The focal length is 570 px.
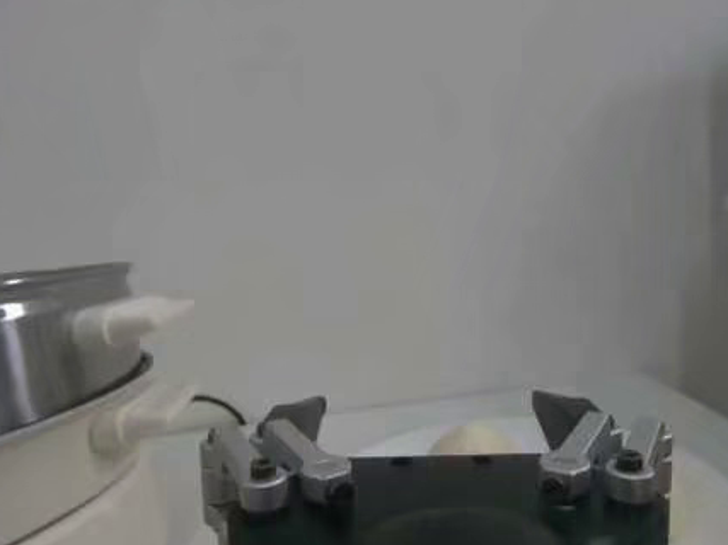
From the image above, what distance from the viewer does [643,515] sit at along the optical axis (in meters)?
0.14

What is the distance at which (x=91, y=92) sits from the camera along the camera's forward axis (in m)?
0.67

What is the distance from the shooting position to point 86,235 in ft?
2.28

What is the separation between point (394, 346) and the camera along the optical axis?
2.354 ft

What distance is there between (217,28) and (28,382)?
49.7cm

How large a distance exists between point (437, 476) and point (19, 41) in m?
0.72

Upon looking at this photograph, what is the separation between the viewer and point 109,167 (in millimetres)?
686

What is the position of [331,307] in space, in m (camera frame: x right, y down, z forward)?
(-0.038, 0.044, 0.714)

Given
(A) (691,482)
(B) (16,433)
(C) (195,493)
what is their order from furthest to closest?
(C) (195,493) > (A) (691,482) > (B) (16,433)

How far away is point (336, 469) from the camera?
15.0cm

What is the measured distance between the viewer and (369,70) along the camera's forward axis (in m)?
0.68

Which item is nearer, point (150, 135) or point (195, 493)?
point (195, 493)

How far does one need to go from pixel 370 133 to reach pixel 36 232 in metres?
0.41

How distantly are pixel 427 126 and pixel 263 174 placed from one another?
0.677 feet

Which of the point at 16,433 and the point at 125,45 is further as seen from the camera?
the point at 125,45

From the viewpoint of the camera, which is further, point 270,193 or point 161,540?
point 270,193

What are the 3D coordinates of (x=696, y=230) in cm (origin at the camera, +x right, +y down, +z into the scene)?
(43.7, -5.5, 70.2)

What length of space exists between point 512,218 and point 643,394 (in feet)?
0.86

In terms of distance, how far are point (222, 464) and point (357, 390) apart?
0.57 metres

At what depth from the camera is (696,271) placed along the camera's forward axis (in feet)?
2.32

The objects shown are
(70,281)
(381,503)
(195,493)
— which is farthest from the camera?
(195,493)

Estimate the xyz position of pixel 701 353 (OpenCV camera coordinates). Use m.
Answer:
(0.454, 0.109, 0.715)

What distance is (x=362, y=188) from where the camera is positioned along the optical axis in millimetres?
698
